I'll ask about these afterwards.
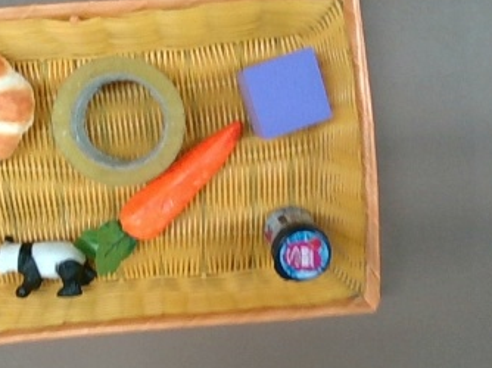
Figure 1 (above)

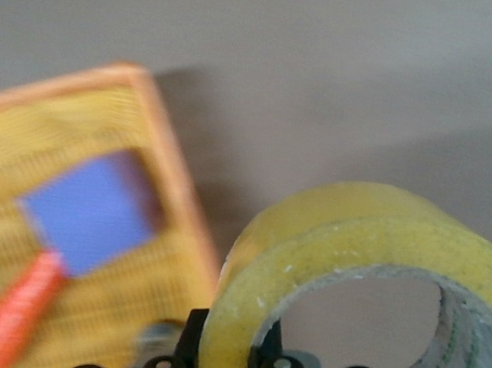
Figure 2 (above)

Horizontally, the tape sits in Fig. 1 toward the left.
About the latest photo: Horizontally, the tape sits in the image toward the right.
